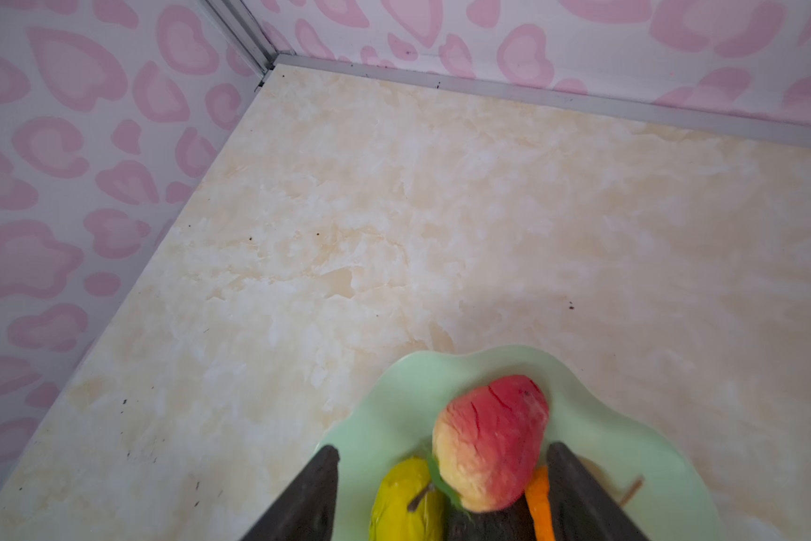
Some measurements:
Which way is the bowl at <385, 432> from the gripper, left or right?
Left
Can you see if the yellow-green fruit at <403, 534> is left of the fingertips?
Yes
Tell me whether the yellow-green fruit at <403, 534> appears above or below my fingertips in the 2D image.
Below
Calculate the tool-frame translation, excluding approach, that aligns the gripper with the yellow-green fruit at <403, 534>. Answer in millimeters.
Left: 19mm; down: 108mm
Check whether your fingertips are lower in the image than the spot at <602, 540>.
No
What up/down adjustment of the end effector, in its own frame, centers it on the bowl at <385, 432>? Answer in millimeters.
Down: 83mm
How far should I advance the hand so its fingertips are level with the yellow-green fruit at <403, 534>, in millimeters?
36mm
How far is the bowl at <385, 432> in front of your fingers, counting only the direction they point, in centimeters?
8cm
